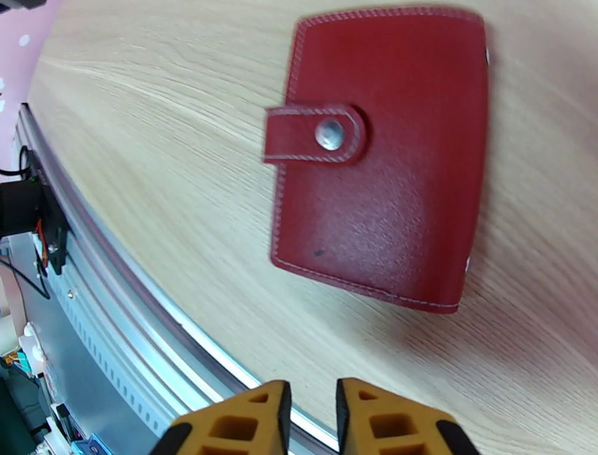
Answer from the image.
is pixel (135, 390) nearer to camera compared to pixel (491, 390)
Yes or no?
No
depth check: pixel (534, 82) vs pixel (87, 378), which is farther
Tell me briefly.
Pixel (87, 378).
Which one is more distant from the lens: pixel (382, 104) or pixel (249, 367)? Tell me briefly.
My answer is pixel (249, 367).
